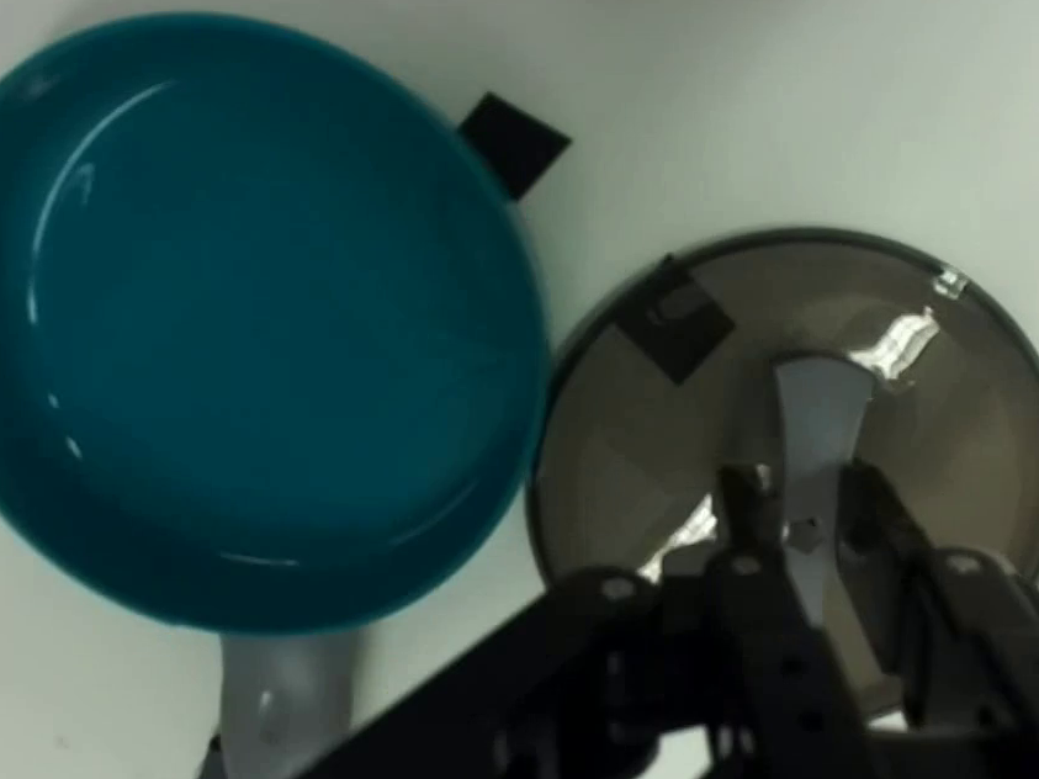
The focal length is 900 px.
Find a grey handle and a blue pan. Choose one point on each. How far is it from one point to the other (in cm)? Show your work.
Grey handle: pixel (287, 681), depth ~ 20.1 cm
Blue pan: pixel (233, 342), depth ~ 18.4 cm
Difference across the image ~ 7.4 cm
Depth difference = 20.1 - 18.4 = 1.7 cm
Total distance = sqrt(difference across the image**2 + depth difference**2) = sqrt(7.4**2 + 1.7**2) = 7.6 cm
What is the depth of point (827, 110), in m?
0.17
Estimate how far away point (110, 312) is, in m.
0.18
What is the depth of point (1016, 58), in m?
0.17
